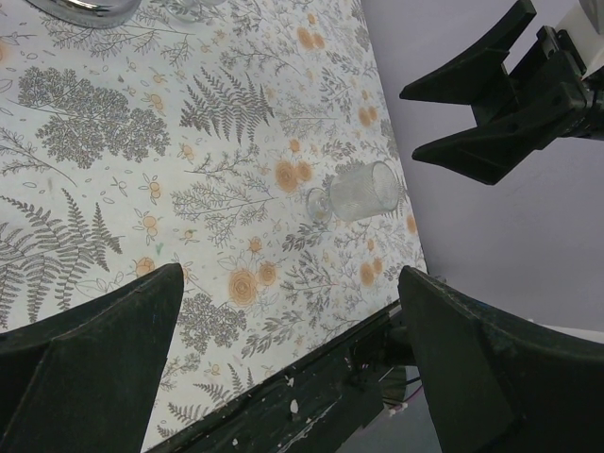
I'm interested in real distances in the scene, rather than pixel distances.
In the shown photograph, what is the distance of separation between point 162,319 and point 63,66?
30.6 cm

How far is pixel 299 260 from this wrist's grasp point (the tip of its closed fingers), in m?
0.350

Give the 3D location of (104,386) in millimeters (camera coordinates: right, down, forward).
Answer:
(-46, 38, 89)

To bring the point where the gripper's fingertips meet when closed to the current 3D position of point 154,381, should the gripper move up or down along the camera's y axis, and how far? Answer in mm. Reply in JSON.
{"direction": "down", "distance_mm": 32}

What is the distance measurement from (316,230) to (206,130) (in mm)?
209

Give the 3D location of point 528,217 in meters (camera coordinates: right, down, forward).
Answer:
(0.444, -0.024, 0.697)

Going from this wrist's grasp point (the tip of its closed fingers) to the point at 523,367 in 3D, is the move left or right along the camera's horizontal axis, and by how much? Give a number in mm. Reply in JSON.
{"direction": "right", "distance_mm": 45}

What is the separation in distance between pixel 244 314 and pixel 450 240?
55.4 cm

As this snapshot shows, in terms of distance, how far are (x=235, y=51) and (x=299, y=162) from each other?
0.170 metres

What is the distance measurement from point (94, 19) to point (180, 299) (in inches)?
12.97

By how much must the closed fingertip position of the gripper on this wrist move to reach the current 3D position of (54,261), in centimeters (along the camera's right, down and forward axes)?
(-18.9, 0.7, 14.1)

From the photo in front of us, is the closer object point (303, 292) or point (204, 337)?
point (204, 337)

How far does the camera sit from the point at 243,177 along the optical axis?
1.482 feet

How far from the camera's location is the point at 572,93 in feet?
0.854

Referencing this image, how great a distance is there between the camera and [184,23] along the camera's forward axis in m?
0.430

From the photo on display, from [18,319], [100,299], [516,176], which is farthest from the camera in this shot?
[516,176]

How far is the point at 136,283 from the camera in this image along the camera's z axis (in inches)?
4.58

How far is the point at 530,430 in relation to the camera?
6.9 centimetres

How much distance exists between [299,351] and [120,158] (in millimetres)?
305

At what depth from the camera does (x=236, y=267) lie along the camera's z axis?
42.1 cm

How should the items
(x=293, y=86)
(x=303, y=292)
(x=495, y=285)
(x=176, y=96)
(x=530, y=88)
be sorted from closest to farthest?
(x=530, y=88) → (x=176, y=96) → (x=303, y=292) → (x=293, y=86) → (x=495, y=285)

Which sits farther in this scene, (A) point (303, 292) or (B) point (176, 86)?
(A) point (303, 292)

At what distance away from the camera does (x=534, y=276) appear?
0.710m

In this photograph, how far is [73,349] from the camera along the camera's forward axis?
0.249 feet

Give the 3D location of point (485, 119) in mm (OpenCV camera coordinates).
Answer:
(186, -108, 358)

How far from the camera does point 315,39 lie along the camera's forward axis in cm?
63.1

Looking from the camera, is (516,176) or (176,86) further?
(516,176)
